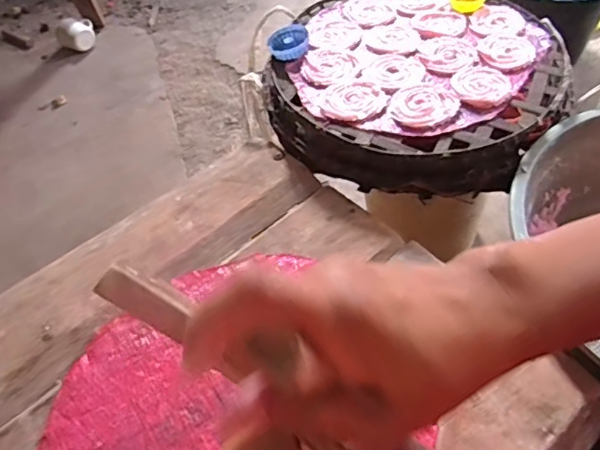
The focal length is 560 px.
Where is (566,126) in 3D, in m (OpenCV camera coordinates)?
(0.341, -0.125, 0.673)

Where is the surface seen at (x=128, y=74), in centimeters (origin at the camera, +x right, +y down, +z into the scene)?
(-43.6, -39.2, 144.4)

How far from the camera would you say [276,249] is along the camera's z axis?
66.6 cm

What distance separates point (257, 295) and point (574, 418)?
1.498ft

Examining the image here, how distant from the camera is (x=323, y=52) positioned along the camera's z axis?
77.0 centimetres

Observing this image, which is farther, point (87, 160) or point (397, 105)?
point (87, 160)

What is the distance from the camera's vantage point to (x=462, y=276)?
0.795 feet

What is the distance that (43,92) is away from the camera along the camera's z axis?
142.2 cm

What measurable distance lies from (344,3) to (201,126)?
565mm

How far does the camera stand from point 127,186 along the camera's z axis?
1.226m

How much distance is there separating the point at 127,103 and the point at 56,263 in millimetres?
765

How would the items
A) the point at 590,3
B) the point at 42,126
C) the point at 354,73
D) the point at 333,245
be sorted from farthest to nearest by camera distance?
the point at 42,126 → the point at 590,3 → the point at 354,73 → the point at 333,245

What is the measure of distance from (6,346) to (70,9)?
141.0 centimetres

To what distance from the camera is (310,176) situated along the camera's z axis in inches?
29.01

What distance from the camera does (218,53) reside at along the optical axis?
4.856ft

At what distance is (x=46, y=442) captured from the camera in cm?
55.8

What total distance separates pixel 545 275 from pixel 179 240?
1.648 feet

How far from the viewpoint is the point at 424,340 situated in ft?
0.673

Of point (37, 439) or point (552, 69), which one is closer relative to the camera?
point (37, 439)

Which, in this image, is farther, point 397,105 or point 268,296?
point 397,105

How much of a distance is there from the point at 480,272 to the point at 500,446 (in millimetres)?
328

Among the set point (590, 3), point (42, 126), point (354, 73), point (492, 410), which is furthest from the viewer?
point (42, 126)

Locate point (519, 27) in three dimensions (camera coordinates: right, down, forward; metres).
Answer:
(0.328, -0.294, 0.777)
